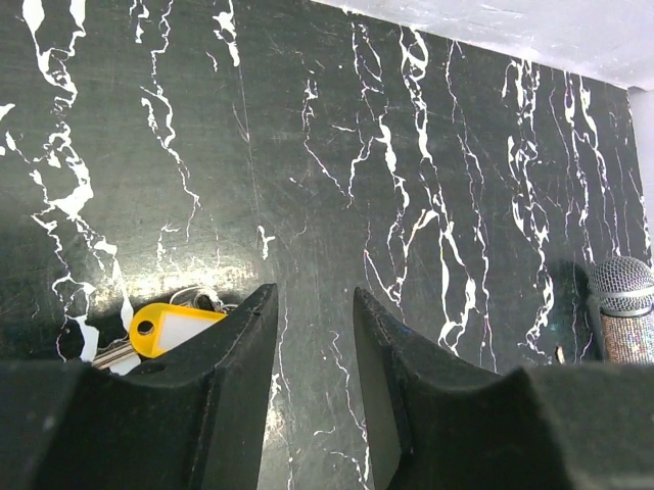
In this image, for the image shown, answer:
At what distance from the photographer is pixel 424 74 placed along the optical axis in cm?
27.2

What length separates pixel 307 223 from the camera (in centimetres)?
21.0

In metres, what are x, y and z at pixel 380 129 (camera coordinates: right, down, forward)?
(0.037, -0.073, 0.244)

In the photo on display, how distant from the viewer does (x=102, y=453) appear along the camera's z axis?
36 mm

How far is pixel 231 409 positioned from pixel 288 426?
5.41 inches

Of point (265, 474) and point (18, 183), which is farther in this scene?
point (265, 474)

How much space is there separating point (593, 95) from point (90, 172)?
485 mm

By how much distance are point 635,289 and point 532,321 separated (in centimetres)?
10.1

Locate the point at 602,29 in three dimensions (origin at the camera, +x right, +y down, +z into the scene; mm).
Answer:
(232, -180, 324)

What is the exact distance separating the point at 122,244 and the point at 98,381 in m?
0.140

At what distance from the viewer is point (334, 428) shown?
0.209 metres

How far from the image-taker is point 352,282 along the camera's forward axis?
0.731 ft

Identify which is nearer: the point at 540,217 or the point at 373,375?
the point at 373,375

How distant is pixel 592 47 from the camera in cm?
35.3

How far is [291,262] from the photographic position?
203 millimetres

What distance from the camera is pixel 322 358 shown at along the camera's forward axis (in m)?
0.208

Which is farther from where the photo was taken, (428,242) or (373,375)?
(428,242)

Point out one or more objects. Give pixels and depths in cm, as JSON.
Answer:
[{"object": "yellow-tagged key", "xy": [169, 327], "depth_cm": 16.2}]
